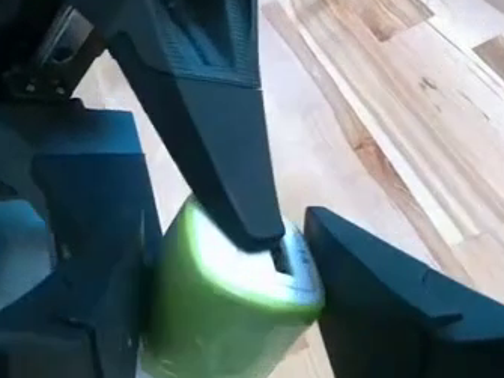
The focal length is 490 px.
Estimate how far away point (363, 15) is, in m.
0.380
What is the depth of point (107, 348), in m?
0.066
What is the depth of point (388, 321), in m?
0.068
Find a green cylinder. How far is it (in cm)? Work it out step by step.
Pixel: (239, 300)
Edge pixels: (154, 297), (304, 329)
Apparent size = sqrt((304 - 154)^2 + (329 - 297)^2) = 153 px
True size: about 2.8 cm
Depth = focal length * true size / apparent size = 490 * 2.8 / 153 = 9.0 cm
